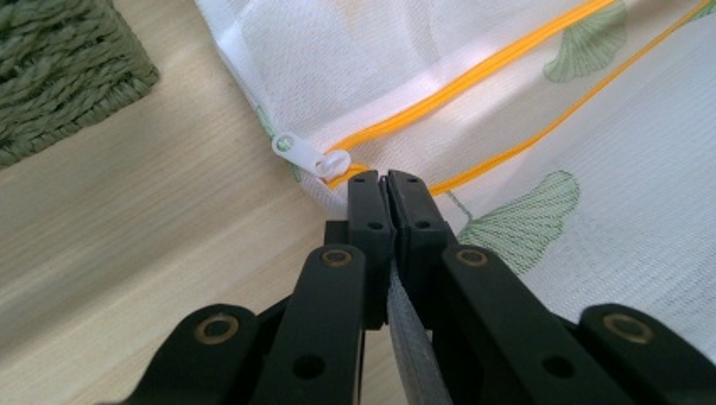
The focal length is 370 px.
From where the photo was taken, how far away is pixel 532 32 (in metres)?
0.148

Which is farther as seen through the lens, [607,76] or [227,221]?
[607,76]

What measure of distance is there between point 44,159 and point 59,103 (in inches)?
1.02

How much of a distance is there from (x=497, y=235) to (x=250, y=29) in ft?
0.373

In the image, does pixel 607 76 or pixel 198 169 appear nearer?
pixel 198 169

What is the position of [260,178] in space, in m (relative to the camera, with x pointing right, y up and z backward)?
(-0.036, 0.009, -0.138)

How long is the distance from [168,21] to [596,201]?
0.596 ft

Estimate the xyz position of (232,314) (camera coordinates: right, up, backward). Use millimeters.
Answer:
(-22, -19, -63)

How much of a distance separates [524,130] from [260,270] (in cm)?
11.7

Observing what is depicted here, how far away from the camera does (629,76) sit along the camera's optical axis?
0.157 meters

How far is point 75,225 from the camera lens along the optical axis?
127mm

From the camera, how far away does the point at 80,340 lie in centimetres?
12.4

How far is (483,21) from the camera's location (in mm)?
143

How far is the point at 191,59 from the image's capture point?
0.137 metres

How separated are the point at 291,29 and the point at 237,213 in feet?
0.222

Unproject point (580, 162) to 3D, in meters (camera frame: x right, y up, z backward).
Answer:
(0.091, 0.016, -0.150)

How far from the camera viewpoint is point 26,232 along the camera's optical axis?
12.5cm

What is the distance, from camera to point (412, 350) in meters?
0.076

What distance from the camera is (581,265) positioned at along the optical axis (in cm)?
14.0

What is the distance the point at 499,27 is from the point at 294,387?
150 millimetres
